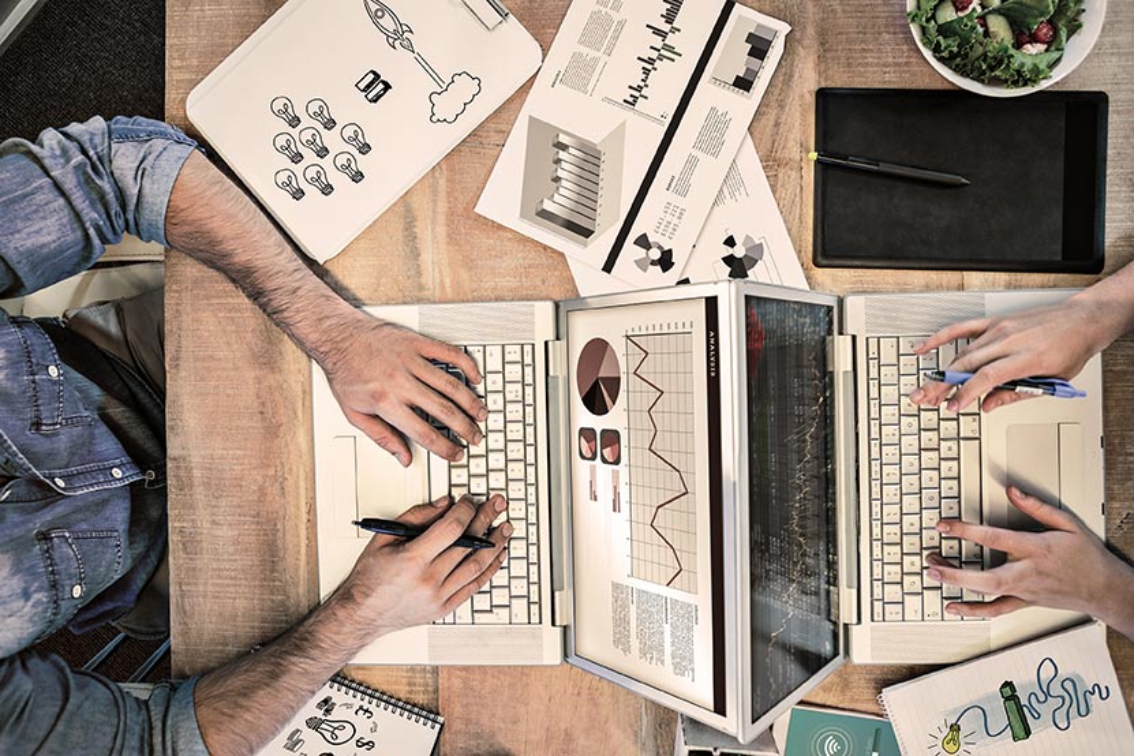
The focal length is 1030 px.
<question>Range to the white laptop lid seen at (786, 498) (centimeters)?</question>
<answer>roughly 87.8 cm</answer>
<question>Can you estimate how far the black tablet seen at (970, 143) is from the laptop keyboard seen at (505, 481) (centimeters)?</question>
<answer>roughly 55.0 cm</answer>
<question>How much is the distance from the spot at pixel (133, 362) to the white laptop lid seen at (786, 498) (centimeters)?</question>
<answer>roughly 70.8 cm</answer>
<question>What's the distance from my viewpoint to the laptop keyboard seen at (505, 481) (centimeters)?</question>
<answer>roughly 99.3 cm</answer>
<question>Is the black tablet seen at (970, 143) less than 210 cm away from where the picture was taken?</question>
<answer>yes</answer>
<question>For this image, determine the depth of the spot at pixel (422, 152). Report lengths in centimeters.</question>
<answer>roughly 101.3 cm</answer>
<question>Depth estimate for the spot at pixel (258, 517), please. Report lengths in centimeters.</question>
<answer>roughly 103.2 cm</answer>
